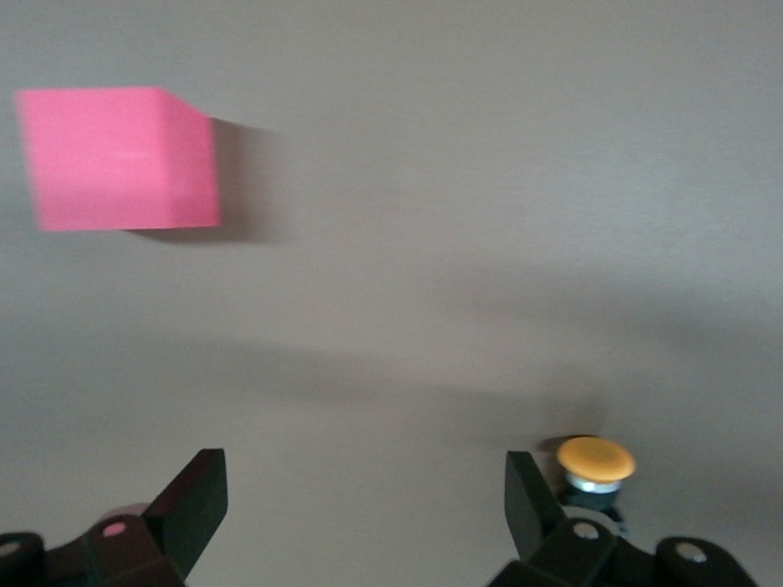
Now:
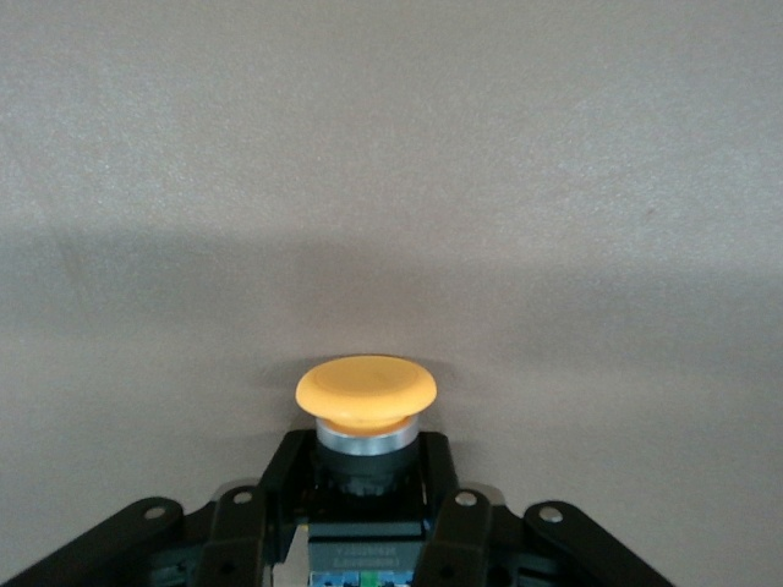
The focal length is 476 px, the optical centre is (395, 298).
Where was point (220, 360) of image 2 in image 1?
[507, 433]
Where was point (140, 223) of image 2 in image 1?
[478, 364]
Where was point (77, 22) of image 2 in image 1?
[463, 268]
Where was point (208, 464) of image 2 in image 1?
[492, 485]
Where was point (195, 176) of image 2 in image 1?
[510, 344]
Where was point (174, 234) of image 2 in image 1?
[494, 370]
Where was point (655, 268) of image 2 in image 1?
[731, 400]
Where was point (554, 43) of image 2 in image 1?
[696, 292]
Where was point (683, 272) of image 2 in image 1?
[745, 402]
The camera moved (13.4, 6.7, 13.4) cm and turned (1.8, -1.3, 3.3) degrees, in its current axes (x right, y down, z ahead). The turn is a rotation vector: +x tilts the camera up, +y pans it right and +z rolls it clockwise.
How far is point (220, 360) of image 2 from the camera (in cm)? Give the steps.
In image 1: (507, 433)
Lens distortion: small
Without the rotation = (507, 433) rotated by (-1.8, 1.3, -3.3) degrees = (528, 443)
Shift in x = 528 − 220 = 308 px
Pixels from centre = 528 − 395 = 133 px
Depth = (focal length × move right − pixels from centre × move ahead) / shift = (476 × 13.4 − 133 × 13.4) / 308 = (6378.4 − 1782.2) / 308 = 4596.2 / 308 = 14.9 cm
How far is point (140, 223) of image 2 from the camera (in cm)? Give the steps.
In image 1: (478, 364)
Lens distortion: small
Without the rotation = (478, 364) rotated by (-1.8, 1.3, -3.3) degrees = (494, 374)
Shift in x = 494 − 140 = 354 px
Pixels from centre = 494 − 395 = 99 px
Depth = (focal length × move right − pixels from centre × move ahead) / shift = (476 × 13.4 − 99 × 13.4) / 354 = (6378.4 − 1326.6) / 354 = 5051.8 / 354 = 14.3 cm
